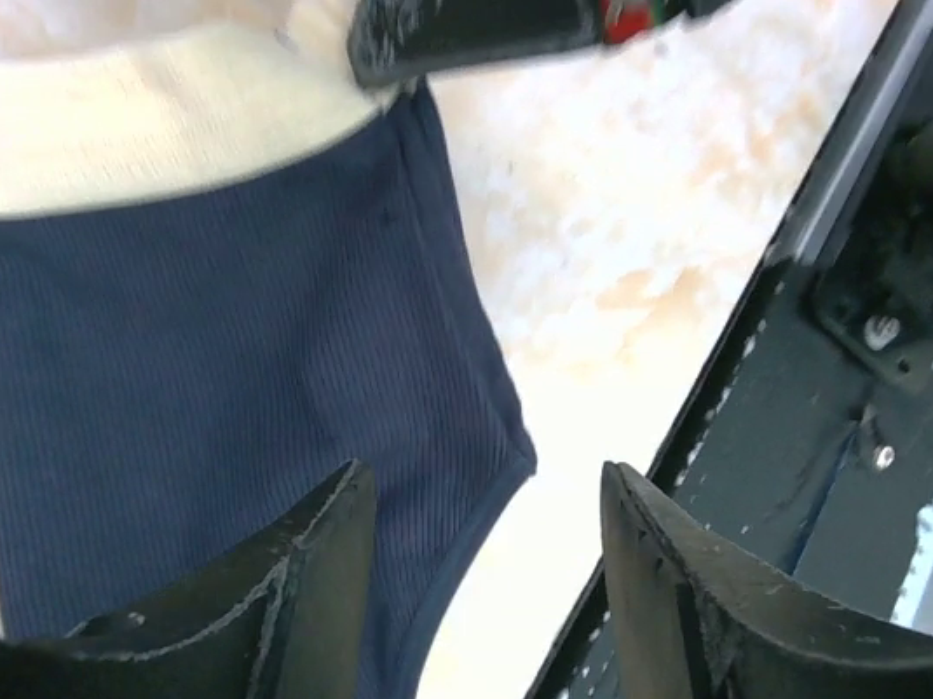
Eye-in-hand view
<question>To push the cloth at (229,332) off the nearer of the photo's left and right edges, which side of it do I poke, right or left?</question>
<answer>right</answer>
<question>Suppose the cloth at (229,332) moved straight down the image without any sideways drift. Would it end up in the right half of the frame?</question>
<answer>no</answer>
